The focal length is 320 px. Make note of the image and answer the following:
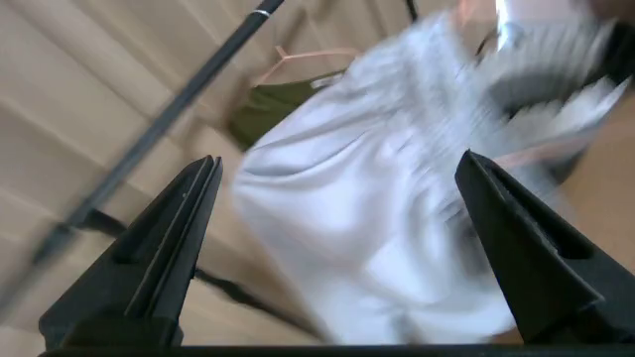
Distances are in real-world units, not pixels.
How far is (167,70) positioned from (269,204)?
43.8 centimetres

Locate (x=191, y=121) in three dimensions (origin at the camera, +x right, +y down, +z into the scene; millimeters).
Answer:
(-209, -97, 574)

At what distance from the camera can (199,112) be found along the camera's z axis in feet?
2.07

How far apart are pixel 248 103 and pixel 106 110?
0.24 meters

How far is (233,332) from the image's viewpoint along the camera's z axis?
90.5 cm

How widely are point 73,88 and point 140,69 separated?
112 millimetres

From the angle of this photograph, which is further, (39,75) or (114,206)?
(114,206)

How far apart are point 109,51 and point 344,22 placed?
0.58 m

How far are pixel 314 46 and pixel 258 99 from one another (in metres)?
0.24

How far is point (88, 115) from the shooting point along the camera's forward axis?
53.6cm

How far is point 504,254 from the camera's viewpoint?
115mm

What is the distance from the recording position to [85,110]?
52.9 cm

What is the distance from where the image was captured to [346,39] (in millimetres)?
869

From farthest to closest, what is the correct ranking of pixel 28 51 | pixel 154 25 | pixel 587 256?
pixel 154 25, pixel 28 51, pixel 587 256

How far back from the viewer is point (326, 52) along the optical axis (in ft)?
2.65

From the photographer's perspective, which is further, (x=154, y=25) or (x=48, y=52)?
(x=154, y=25)

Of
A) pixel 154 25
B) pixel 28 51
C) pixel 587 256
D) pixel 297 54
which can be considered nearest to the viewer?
pixel 587 256

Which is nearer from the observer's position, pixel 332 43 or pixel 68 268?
pixel 68 268

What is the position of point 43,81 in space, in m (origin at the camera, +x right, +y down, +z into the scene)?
(-0.394, -0.140, 0.483)

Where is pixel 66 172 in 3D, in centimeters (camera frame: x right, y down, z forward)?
(-38.9, -0.8, 52.2)

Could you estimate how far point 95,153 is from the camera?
22.49 inches

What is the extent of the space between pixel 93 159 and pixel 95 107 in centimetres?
9.6

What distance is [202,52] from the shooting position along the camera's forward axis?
1.995 ft
